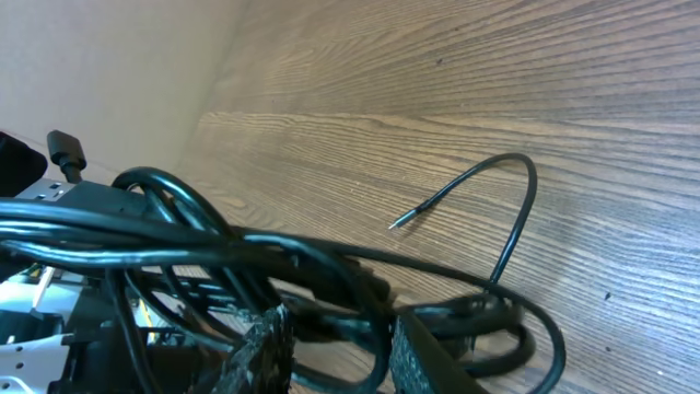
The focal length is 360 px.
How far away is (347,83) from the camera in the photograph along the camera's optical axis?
19.22 inches

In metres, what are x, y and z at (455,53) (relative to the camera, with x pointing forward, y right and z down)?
(0.362, 0.111, -0.146)

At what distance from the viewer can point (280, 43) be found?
721 millimetres

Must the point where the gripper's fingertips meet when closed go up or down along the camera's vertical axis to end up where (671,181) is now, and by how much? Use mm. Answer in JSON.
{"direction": "up", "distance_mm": 43}

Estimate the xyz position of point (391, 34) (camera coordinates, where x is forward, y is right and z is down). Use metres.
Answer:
(0.456, 0.057, -0.207)

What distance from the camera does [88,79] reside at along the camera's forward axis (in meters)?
0.81

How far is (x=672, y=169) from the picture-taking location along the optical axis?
0.680ft

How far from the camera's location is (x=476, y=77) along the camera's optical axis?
1.093 feet

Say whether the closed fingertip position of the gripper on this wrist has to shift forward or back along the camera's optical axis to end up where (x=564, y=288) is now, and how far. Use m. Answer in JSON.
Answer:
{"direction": "forward", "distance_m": 0.131}

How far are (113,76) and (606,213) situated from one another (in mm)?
988

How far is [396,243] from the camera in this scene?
335 millimetres

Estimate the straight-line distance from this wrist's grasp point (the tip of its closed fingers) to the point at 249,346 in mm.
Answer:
31

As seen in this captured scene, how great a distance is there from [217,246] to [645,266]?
9.15 inches

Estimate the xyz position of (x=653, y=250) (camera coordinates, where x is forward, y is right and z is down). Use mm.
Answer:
(201, 175, 31)

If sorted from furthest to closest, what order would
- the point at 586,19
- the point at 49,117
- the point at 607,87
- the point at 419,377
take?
the point at 49,117, the point at 586,19, the point at 607,87, the point at 419,377

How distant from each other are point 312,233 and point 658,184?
1.062ft

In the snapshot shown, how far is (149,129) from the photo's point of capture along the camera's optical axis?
90.7cm

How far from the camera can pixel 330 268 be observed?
10.8 cm

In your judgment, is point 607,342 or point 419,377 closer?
point 419,377

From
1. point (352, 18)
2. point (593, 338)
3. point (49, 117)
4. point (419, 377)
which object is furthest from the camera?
point (49, 117)

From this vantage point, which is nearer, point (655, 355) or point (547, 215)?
point (655, 355)

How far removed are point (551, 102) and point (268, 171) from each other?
1.347ft

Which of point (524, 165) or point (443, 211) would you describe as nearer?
point (524, 165)

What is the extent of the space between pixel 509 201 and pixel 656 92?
4.43 inches

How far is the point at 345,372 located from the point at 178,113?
84.8 centimetres

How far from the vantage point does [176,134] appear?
0.95 metres

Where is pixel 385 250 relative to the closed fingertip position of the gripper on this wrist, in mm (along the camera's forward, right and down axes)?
(247, 37, 18)
